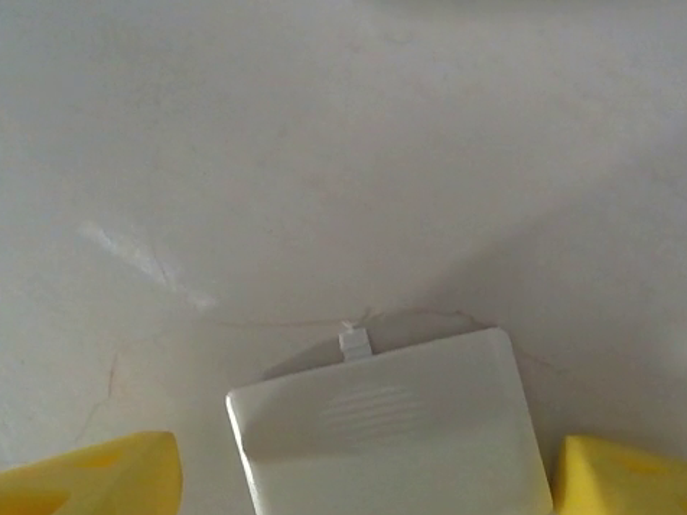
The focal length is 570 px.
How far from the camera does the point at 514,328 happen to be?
90 mm

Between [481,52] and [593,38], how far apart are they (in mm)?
16

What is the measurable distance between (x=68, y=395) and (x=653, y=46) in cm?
11.5

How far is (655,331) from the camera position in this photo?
0.282ft

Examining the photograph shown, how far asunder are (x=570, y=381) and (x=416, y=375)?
2.5 centimetres

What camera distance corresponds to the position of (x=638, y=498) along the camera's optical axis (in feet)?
0.22

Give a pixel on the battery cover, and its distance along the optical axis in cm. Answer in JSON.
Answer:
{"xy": [391, 462], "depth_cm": 9.4}

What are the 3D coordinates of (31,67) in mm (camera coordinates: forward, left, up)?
(99, 54, 33)

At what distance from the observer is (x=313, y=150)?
9.2cm

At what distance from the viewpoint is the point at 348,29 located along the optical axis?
3.47 inches

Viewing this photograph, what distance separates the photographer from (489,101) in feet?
0.28

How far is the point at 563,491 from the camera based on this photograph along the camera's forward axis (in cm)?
8.9

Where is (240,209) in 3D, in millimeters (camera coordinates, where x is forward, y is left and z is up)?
(96, 17, 8)

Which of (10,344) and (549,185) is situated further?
(10,344)

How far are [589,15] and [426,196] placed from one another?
3.6cm

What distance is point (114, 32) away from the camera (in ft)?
0.31
